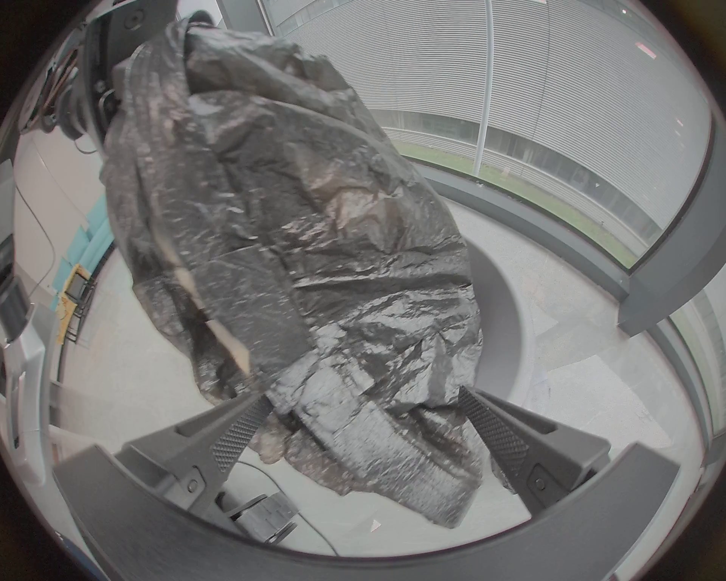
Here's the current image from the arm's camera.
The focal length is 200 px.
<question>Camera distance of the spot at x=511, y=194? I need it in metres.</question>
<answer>0.441 meters.</answer>
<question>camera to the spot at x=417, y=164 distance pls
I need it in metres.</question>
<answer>0.593 meters.</answer>
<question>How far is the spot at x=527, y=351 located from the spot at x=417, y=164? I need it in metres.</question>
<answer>0.689 meters.</answer>
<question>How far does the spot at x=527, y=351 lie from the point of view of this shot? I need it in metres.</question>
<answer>0.107 meters.</answer>
